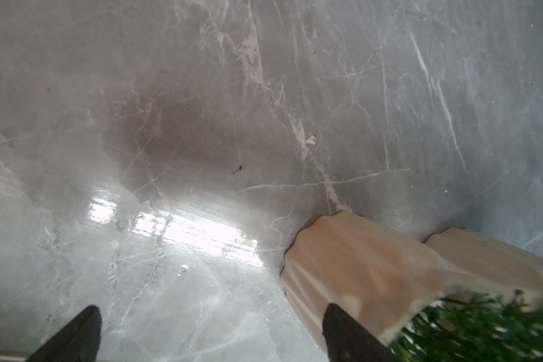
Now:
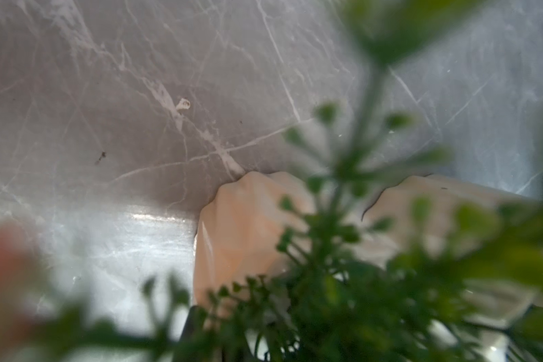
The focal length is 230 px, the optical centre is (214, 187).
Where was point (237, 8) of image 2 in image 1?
[368, 78]
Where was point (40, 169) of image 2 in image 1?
[187, 170]
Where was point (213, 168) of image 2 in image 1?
[317, 195]
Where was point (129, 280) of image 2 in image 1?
[224, 279]
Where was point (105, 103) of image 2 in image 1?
[255, 127]
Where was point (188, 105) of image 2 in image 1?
[314, 142]
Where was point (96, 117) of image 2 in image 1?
[245, 136]
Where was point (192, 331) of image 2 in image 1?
on the gripper
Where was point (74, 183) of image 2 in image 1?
[210, 187]
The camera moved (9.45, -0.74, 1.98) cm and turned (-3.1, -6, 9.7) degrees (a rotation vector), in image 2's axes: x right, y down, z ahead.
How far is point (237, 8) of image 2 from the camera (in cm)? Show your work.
Match in image 1: (368, 78)
Lens distortion: small, but non-square pixels can throw off triangulation
Depth ≈ 12.0 cm
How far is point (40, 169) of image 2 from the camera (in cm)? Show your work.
Match in image 1: (187, 170)
Lens distortion: small
Without the rotation = (187, 170) rotated by (3.1, 6, -9.7) degrees = (208, 160)
Shift in x = 208 - 40 = 168 px
Pixels from centre = 208 - 214 = -6 px
Depth = (focal length · move right - pixels from centre · move ahead) / shift = (230 · 9.45 - (-6) · 1.98) / 168 = (2173.5 - (-11.88)) / 168 = 2185.38 / 168 = 13.0 cm
